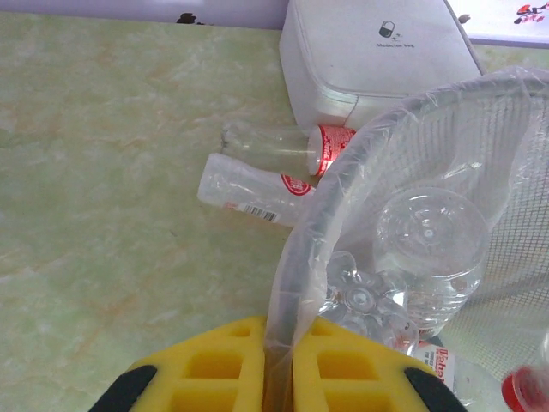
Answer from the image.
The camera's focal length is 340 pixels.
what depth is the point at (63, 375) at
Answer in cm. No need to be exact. 30 centimeters.
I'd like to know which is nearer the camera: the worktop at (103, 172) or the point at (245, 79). The worktop at (103, 172).
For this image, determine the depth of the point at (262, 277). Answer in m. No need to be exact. 0.37 meters.
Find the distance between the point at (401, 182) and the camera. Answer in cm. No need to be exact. 17 centimeters.
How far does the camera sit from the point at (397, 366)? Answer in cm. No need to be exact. 6 centimeters.
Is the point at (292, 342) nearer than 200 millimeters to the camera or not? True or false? True.
